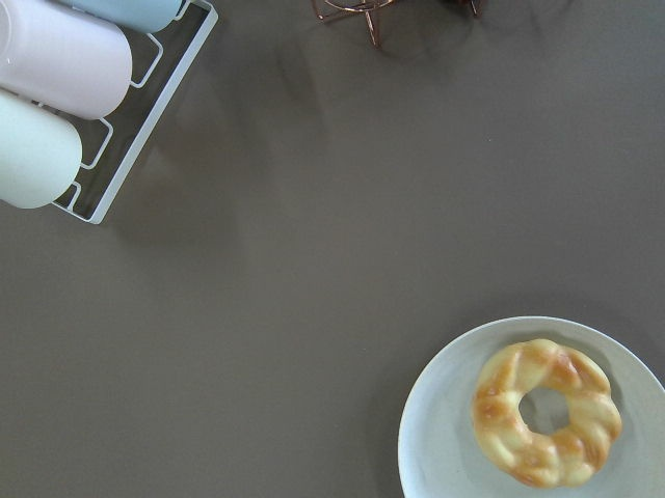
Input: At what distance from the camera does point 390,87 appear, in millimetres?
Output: It's roughly 420 millimetres from the lens.
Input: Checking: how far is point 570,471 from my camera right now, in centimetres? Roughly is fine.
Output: The camera is 33 centimetres from point 570,471.
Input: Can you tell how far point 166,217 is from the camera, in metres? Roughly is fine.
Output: I'd estimate 0.43 metres.
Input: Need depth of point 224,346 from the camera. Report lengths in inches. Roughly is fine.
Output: Close to 16 inches.
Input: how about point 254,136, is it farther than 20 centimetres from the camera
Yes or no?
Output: yes
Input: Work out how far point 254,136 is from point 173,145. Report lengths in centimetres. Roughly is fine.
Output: Approximately 8 centimetres.
